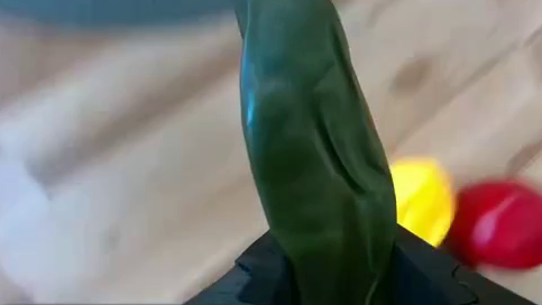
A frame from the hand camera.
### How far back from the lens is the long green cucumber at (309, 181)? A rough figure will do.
That's 7 cm.

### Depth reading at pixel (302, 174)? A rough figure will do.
7 cm or so.

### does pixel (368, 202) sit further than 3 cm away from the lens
yes

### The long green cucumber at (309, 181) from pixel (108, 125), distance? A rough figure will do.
Roughly 17 cm.

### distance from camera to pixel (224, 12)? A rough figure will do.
I'd estimate 22 cm.

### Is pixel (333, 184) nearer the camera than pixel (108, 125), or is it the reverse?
It's pixel (333, 184).

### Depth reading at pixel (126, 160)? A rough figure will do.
It's about 21 cm away.

